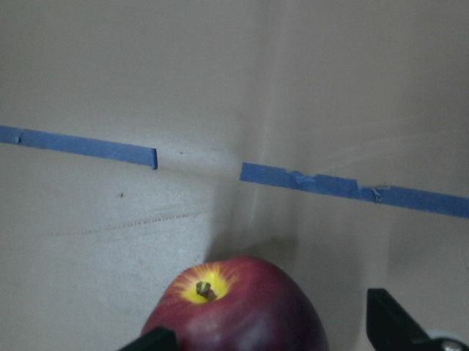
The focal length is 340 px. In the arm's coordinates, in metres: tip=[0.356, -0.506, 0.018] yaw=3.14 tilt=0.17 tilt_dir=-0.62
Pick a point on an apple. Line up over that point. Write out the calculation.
Apple: pixel (237, 303)
Where the gripper would land: (261, 298)
Gap right in the picture ≈ -0.006 m
Gap up in the picture ≈ 0.009 m
Picture right, in the arm's axes = (cos(yaw), sin(yaw)) = (cos(3.14), sin(3.14)) = (-1.000, 0.002)
Picture up, in the arm's axes = (-sin(yaw), cos(yaw)) = (-0.002, -1.000)
Move = gap right · picture right + gap up · picture up = -0.006 · (-1.000, 0.002) + 0.009 · (-0.002, -1.000) = (0.006, -0.009) m
Goal = tip + move = (0.356, -0.506) + (0.006, -0.009) = (0.362, -0.515) m
Length of the move = √(0.006² + (-0.009)²) = 0.011 m
Lined up before moving (within 0.02 m)? 0.011 < 0.02, so yes
